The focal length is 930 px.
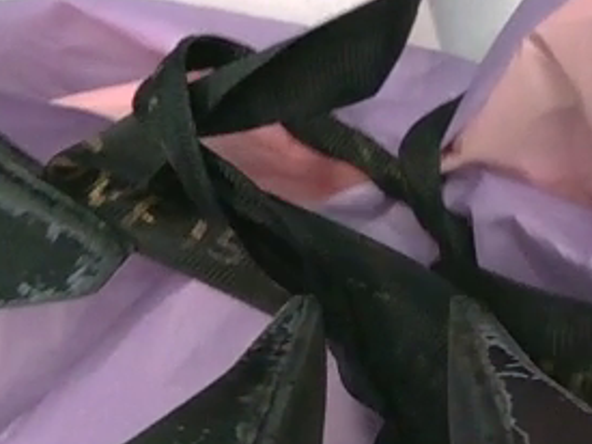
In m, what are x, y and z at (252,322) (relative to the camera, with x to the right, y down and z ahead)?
(-0.008, 0.020, 0.189)

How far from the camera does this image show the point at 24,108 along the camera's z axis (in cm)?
21.2

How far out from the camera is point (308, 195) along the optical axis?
6.77 inches

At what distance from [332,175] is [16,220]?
0.181 feet

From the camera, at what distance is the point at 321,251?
0.508 ft

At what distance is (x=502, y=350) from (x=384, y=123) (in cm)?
6.6

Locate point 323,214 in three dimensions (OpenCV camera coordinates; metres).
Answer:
(0.005, -0.001, 0.165)

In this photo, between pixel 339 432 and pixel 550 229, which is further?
pixel 339 432

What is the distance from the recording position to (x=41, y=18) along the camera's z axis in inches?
8.88

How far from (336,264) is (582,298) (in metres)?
0.042

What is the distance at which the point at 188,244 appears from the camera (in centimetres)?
16.6

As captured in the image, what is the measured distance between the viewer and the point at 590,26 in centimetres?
12.0

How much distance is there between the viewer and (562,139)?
12.9 cm

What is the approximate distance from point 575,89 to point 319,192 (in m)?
0.060

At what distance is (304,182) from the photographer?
0.173m

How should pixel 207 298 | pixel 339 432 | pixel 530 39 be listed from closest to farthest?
pixel 530 39, pixel 339 432, pixel 207 298

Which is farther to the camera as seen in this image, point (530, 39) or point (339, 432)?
point (339, 432)

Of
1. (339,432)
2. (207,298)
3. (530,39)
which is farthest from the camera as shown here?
(207,298)

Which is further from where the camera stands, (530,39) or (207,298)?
(207,298)

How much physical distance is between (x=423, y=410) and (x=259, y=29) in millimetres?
105

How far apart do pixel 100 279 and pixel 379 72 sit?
6.5cm

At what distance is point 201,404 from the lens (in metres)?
0.101

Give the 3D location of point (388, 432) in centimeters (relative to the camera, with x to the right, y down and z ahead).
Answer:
(1.7, 3.7, 16.4)
